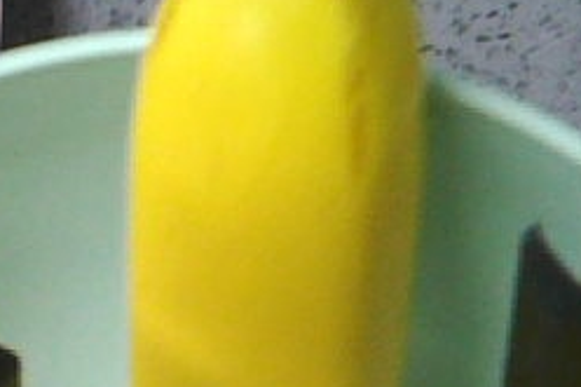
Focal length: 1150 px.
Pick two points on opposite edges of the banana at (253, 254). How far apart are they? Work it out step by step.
Real span ≈ 3.8 cm
Opposite edges: (131, 251), (415, 259)
Span in the image = sqrt((415 - 131)^2 + (259 - 251)^2) = 284 px
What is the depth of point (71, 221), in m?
0.20
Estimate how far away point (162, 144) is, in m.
0.14
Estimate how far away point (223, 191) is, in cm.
13.8
